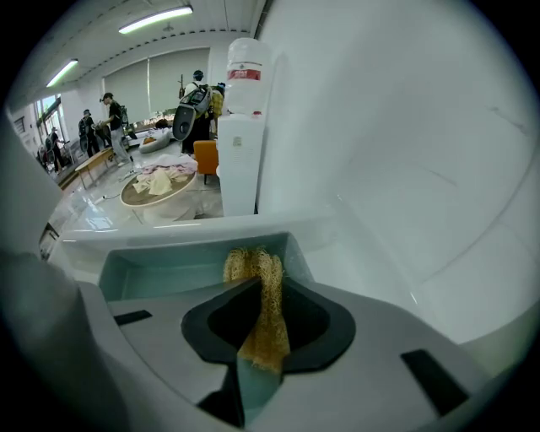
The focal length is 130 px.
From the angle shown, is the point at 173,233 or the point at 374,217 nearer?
the point at 173,233

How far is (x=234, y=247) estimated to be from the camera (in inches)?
5.03

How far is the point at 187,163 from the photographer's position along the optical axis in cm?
83.6

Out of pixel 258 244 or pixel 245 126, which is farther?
pixel 245 126

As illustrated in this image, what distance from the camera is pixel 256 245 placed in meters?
0.13

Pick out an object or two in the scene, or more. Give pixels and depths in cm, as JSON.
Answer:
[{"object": "yellow scrubber", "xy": [254, 264], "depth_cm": 12.1}]

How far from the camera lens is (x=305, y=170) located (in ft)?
1.16

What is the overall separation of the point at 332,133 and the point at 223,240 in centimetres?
29.3

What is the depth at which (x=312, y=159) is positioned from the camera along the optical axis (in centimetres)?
31.3

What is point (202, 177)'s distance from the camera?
1.56 meters

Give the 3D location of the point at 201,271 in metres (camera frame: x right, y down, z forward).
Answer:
(-0.071, 0.058, 0.117)

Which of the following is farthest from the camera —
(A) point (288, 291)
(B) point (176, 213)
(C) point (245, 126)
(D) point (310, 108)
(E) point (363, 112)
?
(B) point (176, 213)

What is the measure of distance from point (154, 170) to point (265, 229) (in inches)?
41.24

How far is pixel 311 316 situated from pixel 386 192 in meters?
0.18

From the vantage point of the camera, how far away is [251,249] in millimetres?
131

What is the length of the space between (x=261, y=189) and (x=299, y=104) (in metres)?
0.66

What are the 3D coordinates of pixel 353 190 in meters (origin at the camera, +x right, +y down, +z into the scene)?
(0.146, -0.045, 0.198)

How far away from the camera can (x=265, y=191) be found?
86.3 centimetres
